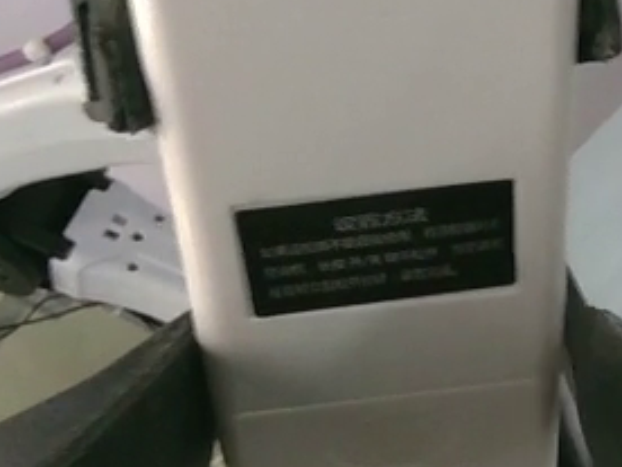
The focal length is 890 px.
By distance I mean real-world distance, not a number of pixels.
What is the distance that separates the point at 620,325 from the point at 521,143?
0.119 feet

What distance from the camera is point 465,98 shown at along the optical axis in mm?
106

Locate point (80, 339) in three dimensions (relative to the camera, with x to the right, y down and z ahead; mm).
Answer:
(-223, 103, 892)

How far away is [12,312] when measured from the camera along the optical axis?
34.53 inches

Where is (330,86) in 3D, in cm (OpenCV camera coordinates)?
(0.2, -1.7, 10.5)

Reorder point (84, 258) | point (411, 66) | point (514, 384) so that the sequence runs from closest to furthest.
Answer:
point (411, 66) → point (514, 384) → point (84, 258)

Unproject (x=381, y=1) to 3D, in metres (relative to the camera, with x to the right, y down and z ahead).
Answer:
(0.008, -0.027, 0.100)

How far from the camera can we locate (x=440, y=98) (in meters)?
0.106

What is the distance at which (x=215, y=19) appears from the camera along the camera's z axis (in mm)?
102

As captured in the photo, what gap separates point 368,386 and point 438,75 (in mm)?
47

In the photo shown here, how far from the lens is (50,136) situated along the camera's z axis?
0.397 m

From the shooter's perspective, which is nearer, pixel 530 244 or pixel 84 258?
pixel 530 244

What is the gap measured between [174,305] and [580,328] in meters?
0.392

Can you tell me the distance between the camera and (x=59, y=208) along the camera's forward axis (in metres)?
0.500

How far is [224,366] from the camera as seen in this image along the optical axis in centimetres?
12.6

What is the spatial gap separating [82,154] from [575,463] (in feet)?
1.147

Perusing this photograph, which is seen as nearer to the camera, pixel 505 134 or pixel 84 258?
pixel 505 134

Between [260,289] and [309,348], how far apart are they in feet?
0.038

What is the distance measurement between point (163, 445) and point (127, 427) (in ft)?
0.050

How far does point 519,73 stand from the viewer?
10.4 cm

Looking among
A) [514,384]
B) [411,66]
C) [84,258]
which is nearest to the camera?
[411,66]

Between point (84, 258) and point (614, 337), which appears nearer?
point (614, 337)

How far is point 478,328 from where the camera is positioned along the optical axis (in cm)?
12.2
